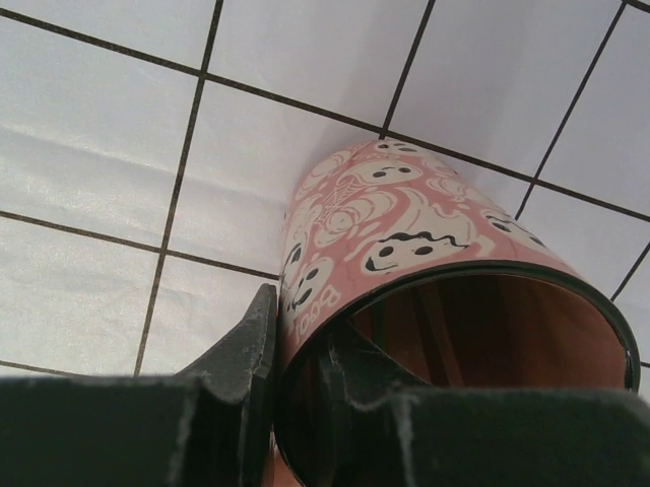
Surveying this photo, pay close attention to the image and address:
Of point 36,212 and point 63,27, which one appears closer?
point 63,27

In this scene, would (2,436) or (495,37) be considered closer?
(2,436)

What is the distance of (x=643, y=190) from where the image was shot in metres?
0.230

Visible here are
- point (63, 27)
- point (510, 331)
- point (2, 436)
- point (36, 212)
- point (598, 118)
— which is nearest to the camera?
point (2, 436)

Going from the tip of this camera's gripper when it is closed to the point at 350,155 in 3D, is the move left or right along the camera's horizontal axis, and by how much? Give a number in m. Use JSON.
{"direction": "right", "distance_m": 0.020}

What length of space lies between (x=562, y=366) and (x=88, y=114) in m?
0.194

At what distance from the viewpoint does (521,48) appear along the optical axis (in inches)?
7.61

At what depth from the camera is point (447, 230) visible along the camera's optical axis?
0.103m

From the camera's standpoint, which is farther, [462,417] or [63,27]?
[63,27]

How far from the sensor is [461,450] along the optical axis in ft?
0.099

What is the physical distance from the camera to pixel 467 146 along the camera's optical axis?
0.207 metres

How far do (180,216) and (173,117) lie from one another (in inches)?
1.76

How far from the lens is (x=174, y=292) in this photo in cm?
21.4

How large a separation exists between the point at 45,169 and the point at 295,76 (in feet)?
0.378

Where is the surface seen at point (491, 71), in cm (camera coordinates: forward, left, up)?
(19.5, -7.3, 7.6)

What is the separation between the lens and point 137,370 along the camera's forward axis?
0.228 meters

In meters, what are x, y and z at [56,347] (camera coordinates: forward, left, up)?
(0.215, 0.137, -0.053)

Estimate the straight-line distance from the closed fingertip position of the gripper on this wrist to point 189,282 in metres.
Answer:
0.086

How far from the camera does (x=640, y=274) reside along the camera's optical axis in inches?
9.87

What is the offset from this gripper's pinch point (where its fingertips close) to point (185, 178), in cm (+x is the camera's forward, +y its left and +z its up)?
(4.4, 5.3, 4.6)

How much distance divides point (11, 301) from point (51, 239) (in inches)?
1.58

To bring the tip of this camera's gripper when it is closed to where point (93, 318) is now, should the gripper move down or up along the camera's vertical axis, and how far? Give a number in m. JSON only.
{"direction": "down", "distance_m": 0.020}

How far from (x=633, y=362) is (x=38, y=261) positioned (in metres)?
0.227

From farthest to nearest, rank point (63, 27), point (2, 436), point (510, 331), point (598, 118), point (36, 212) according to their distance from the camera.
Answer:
point (598, 118)
point (36, 212)
point (63, 27)
point (510, 331)
point (2, 436)

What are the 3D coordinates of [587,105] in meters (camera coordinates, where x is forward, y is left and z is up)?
(0.208, -0.121, 0.064)

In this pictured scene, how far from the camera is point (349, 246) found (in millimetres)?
108
